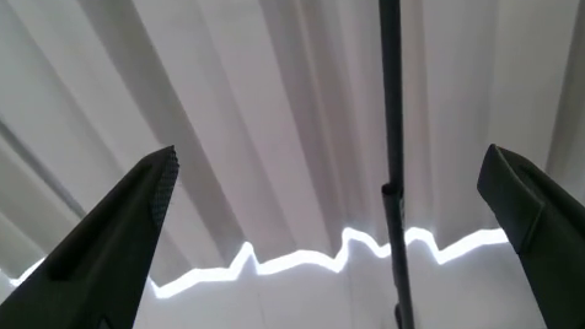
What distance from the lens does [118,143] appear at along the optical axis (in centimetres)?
99.5

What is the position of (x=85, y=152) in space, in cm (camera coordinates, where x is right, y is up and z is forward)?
(-53.2, 2.9, 102.6)

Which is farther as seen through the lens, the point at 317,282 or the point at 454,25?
the point at 317,282

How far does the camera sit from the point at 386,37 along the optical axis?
0.378 metres

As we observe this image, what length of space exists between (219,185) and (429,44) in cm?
65.2

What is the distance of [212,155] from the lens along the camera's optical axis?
1046 millimetres

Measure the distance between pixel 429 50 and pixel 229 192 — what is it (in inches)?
24.99

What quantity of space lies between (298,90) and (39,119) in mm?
627

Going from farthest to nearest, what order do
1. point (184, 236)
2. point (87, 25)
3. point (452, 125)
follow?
point (184, 236) → point (452, 125) → point (87, 25)

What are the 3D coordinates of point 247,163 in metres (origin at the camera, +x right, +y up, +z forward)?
(-0.119, 0.000, 1.063)

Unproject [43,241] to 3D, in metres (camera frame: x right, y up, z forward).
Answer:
(-0.895, -0.277, 1.428)

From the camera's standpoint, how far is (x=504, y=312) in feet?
3.512

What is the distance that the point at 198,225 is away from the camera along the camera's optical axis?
1.193 metres

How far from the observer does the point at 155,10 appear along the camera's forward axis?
802 millimetres

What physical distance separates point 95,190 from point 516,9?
112.6 cm

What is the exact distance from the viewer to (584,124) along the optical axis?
3.134ft

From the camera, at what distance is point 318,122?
100.5cm

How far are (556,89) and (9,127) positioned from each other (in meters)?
1.322

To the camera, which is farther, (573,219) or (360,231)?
(360,231)

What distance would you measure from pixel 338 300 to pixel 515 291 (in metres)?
0.497

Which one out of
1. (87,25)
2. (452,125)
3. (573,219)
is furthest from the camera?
(452,125)

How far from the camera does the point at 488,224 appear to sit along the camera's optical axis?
1190 millimetres
